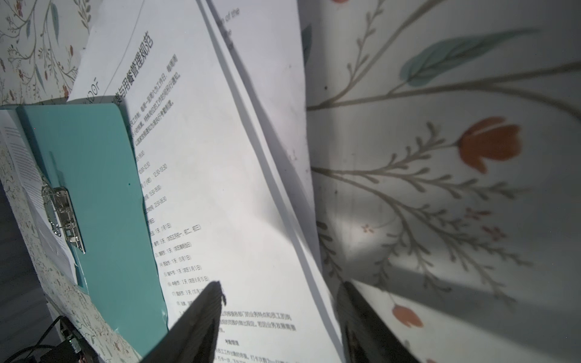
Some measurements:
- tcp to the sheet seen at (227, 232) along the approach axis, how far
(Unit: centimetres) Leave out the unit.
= 4.3
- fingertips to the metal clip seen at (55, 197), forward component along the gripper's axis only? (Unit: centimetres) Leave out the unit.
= 19.0
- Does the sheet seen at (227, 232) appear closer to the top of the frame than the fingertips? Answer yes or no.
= yes
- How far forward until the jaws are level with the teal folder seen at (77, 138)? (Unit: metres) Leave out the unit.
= 0.155
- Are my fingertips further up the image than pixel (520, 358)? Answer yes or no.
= yes
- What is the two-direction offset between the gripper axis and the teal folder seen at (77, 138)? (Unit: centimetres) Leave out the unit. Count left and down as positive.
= +21.6, -2.4
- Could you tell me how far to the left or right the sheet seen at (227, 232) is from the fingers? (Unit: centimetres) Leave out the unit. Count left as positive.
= +3.3
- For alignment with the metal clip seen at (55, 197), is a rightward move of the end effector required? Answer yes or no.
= no
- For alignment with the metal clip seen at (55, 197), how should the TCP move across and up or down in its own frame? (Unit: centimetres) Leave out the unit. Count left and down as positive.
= +31.9, +6.8
